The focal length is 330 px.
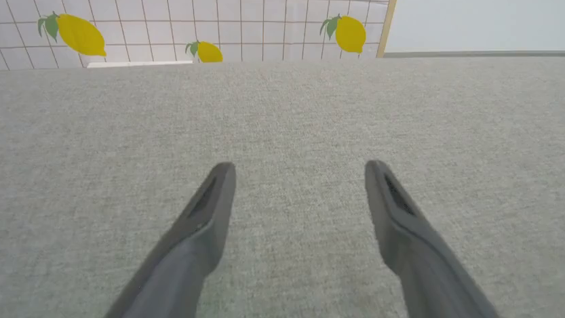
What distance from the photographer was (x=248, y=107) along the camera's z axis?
0.200 m

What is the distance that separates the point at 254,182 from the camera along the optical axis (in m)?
0.149

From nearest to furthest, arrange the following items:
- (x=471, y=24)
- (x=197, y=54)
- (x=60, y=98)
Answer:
(x=60, y=98) → (x=197, y=54) → (x=471, y=24)

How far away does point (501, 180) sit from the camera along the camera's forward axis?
0.520 feet

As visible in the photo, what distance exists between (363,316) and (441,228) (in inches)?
2.08

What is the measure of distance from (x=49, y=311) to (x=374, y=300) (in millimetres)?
103

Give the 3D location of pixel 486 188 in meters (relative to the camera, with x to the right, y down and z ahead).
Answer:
(0.096, 0.014, 0.154)

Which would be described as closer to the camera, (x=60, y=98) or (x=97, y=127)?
(x=97, y=127)

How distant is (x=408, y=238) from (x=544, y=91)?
0.251m

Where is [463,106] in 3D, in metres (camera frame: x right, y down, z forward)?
(0.121, -0.036, 0.217)

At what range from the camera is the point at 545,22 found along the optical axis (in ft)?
2.842

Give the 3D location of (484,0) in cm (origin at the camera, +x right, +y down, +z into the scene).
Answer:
(50.8, -40.1, 79.8)

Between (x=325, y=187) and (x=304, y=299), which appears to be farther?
(x=325, y=187)

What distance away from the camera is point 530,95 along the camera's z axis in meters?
0.238

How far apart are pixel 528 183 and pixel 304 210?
0.114 meters

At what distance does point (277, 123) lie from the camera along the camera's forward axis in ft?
0.617

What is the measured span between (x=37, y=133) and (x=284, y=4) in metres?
0.624

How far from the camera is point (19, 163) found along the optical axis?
151 mm

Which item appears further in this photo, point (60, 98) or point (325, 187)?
point (60, 98)

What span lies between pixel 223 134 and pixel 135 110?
58 millimetres

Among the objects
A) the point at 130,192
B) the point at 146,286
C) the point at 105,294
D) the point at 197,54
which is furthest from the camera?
the point at 197,54

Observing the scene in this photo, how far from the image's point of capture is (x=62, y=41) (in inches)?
25.71

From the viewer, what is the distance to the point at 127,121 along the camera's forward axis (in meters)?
0.183
